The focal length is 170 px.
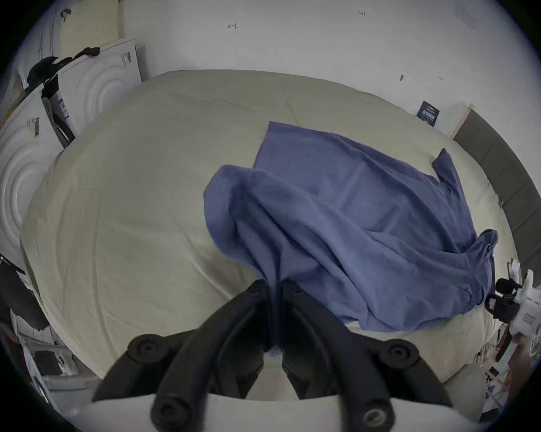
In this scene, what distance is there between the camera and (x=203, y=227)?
190 millimetres

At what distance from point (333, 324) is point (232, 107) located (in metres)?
0.442

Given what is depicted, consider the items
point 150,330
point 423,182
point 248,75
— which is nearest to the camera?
point 150,330

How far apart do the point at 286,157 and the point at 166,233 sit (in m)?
0.206

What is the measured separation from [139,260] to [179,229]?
64mm

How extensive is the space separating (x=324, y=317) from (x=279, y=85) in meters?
0.667

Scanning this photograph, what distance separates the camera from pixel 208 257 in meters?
0.173

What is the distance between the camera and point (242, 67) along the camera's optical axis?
708 millimetres

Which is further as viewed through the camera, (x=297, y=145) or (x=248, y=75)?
(x=248, y=75)

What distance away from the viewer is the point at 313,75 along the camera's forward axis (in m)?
0.700

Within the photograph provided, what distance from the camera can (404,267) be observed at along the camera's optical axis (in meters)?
0.171

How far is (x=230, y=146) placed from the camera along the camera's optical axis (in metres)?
0.268

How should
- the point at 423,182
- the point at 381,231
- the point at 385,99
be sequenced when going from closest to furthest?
the point at 381,231 < the point at 423,182 < the point at 385,99

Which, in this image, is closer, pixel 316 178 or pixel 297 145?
pixel 316 178

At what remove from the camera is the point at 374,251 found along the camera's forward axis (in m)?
0.175

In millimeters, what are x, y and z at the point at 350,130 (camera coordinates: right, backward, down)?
(193, -349, -207)

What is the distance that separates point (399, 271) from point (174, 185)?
32.5 centimetres

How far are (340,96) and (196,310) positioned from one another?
0.753 meters

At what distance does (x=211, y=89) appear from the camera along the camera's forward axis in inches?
17.16

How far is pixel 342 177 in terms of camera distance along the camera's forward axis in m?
0.242

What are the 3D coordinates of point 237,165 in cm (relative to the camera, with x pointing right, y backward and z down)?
(-5.0, -24.5, -7.6)

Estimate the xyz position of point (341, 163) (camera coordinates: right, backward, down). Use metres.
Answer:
(0.117, -0.258, -0.086)
